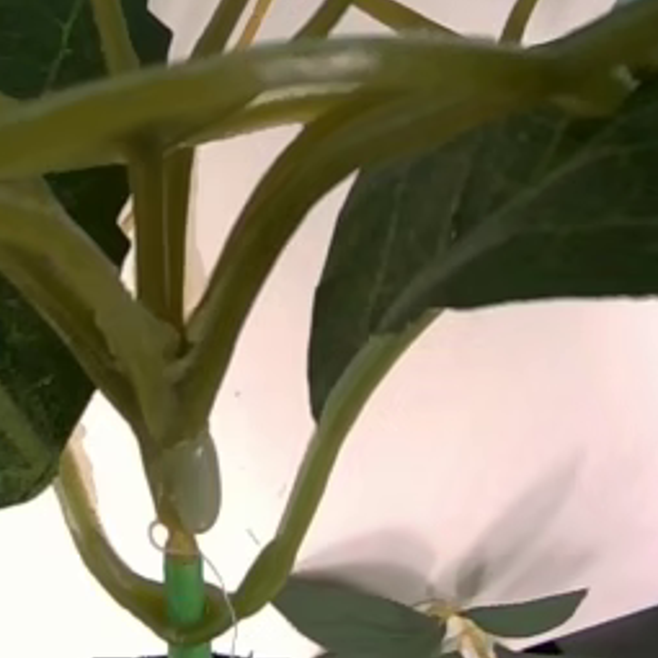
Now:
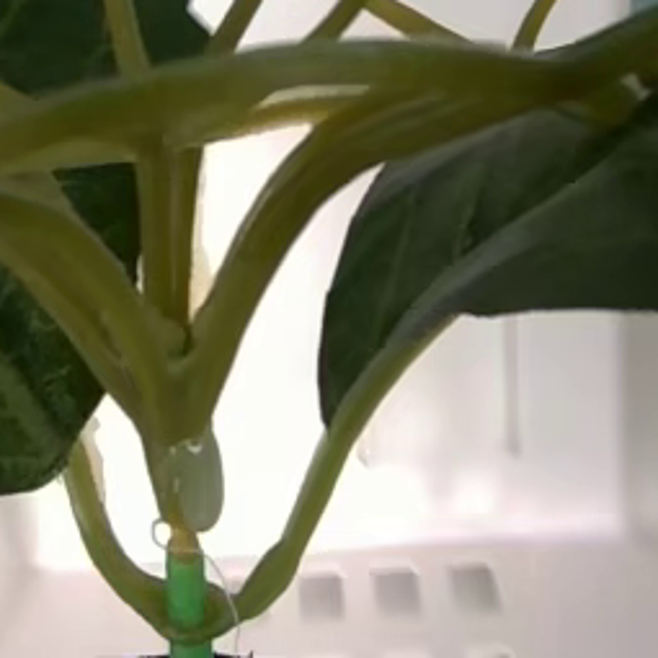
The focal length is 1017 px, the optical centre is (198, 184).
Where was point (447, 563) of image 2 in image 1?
out of view
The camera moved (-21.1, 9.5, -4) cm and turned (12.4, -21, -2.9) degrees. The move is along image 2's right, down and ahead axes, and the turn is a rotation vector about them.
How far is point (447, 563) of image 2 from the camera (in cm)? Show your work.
Same point in image 1: out of view, so can't triangulate
Depth by eye ≈ 34.6 cm
